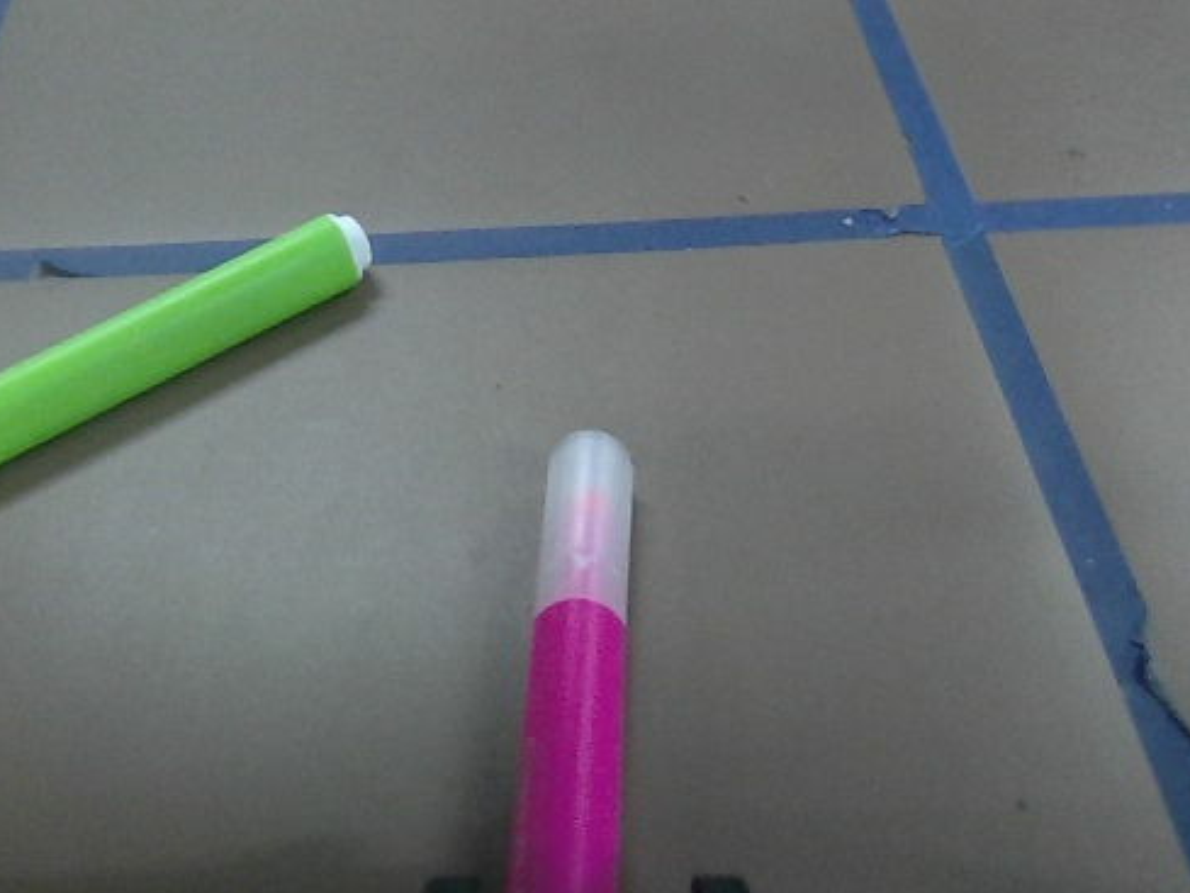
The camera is 170 mm above the table.
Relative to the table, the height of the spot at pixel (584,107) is 0 mm.
